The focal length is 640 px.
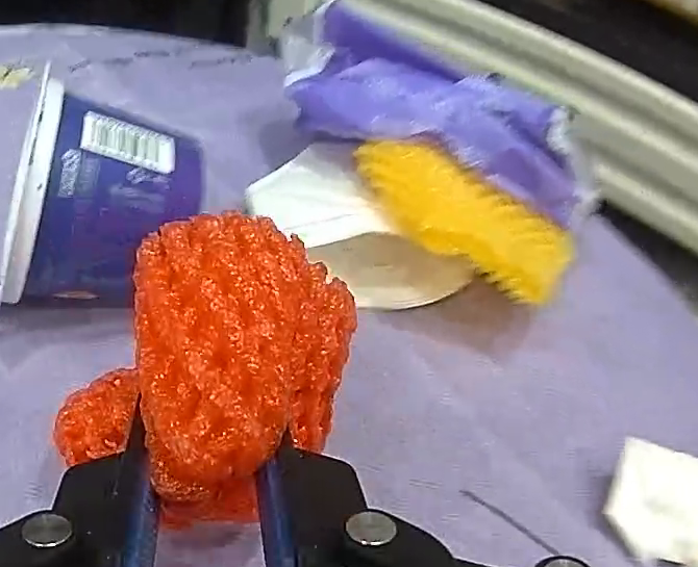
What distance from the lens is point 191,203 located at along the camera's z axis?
200mm

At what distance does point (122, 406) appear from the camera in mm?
111

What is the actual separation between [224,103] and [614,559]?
12.19 inches

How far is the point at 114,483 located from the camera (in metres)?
0.086

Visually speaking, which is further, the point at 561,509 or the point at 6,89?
the point at 6,89

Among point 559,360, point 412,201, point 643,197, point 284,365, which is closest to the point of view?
point 284,365

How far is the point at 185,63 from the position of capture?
1.299 feet

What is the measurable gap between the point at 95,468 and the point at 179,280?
36mm

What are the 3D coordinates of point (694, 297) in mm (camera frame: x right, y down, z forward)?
(445, 23, 732)

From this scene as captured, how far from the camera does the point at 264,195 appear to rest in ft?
0.890

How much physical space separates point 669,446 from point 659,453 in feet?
0.134

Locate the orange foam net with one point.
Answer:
[235,351]

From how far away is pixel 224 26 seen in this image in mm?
1337

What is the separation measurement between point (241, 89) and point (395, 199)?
0.604 ft

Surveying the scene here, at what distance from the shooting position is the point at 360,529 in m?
0.080

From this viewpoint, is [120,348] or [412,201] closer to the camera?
[120,348]

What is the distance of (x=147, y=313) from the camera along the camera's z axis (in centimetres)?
10.6

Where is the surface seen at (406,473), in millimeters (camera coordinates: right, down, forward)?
(20, 61, 202)
